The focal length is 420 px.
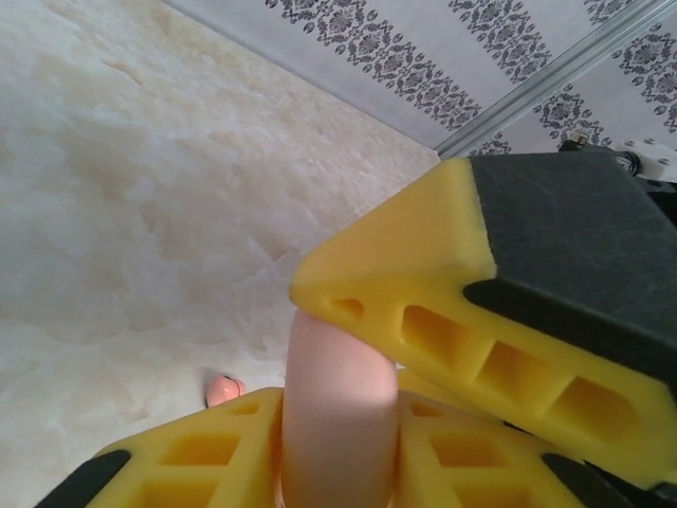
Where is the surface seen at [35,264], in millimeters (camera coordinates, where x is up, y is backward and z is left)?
(-3, -195, 140)

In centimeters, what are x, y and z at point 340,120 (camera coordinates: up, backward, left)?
(17.6, -53.3, -1.1)

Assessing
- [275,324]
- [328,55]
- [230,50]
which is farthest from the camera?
[328,55]

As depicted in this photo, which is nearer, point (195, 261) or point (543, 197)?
point (543, 197)

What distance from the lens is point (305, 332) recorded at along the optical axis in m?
0.076

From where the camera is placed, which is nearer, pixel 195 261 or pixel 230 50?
pixel 195 261

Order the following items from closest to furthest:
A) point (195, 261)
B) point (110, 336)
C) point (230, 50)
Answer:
1. point (110, 336)
2. point (195, 261)
3. point (230, 50)

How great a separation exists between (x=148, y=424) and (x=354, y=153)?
39.7cm

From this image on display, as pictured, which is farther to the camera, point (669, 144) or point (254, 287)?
point (669, 144)

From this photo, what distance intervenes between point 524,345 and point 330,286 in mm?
31

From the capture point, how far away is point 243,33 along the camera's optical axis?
473 mm

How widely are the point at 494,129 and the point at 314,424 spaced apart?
820 mm

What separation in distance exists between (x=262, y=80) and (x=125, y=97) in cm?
18.3

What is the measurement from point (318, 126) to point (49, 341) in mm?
369

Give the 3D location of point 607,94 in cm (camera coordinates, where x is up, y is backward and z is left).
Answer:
(26.5, -67.0, -45.0)

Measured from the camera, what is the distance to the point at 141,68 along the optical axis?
0.313m

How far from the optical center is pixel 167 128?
302mm

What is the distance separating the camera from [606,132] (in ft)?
2.192

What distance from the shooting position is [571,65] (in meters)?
0.691

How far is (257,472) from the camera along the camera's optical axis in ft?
0.200

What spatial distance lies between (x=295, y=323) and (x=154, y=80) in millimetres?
308

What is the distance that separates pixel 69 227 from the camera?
21.6cm

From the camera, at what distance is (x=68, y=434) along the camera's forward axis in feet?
0.568
